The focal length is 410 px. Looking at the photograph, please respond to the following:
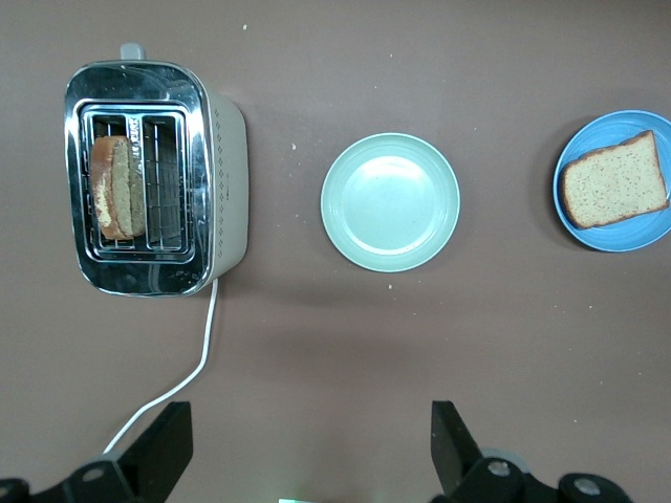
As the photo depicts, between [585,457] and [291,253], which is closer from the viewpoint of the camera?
[291,253]

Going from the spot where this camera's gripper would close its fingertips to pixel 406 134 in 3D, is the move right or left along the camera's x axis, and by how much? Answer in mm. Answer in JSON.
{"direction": "right", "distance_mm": 104}

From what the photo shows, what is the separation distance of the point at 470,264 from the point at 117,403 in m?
0.612

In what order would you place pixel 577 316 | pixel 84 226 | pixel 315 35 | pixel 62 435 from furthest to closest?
pixel 62 435
pixel 577 316
pixel 315 35
pixel 84 226

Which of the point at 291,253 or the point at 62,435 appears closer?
the point at 291,253

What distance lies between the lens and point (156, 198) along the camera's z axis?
0.455 meters

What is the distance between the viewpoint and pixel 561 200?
589mm

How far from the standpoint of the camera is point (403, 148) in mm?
576

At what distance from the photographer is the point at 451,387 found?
650mm

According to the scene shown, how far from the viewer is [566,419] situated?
2.153 ft

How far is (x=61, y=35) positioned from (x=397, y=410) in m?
0.754

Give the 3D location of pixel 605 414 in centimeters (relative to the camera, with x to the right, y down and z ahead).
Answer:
(43.3, 25.8, 65.4)

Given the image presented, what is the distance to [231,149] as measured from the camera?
500mm

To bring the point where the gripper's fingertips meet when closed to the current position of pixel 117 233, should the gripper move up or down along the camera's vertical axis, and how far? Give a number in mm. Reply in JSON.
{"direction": "up", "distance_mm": 85}

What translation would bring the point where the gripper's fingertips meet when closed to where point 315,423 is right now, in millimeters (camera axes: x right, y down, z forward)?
(-29, 214, 500)

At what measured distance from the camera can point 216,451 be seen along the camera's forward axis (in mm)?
676

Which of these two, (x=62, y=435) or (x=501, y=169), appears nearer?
(x=501, y=169)

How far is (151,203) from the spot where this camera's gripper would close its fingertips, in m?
0.363

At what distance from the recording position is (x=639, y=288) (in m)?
0.619

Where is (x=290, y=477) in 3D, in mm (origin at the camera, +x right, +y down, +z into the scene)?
(-81, 374, 682)

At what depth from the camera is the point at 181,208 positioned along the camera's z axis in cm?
43.0

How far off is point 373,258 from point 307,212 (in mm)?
120

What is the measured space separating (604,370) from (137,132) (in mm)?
738

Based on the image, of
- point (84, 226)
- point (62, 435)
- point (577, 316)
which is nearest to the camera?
point (84, 226)

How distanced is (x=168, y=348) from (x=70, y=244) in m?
0.219

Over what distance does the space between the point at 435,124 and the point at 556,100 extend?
0.575 feet

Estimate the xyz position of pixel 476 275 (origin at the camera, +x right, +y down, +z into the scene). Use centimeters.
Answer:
(21.0, 2.9, 62.0)
